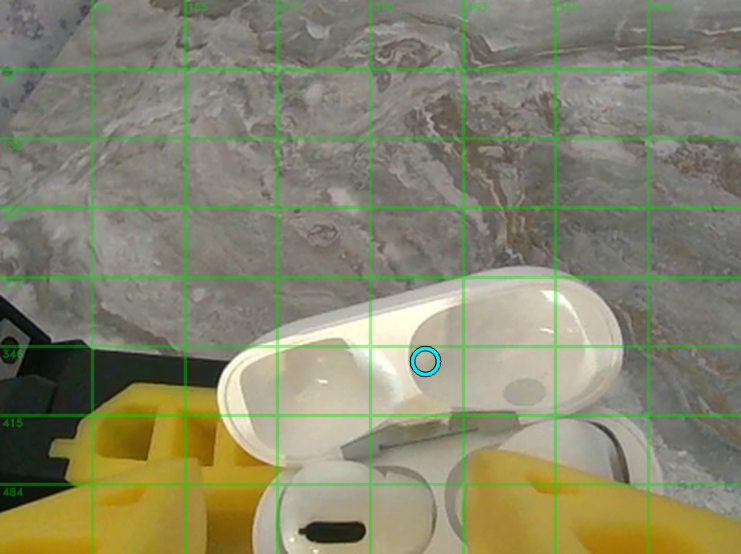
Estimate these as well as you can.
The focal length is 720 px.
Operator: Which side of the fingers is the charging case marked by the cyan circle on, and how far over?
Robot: right 12 mm
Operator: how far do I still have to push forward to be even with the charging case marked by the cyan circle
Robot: approximately 14 mm
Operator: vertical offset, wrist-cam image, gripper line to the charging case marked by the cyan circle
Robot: up 10 mm
